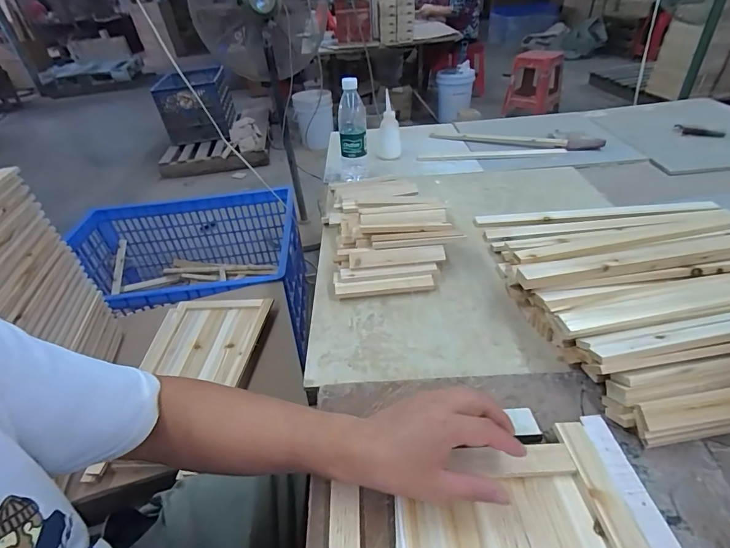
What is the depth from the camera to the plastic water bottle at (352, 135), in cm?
91.0
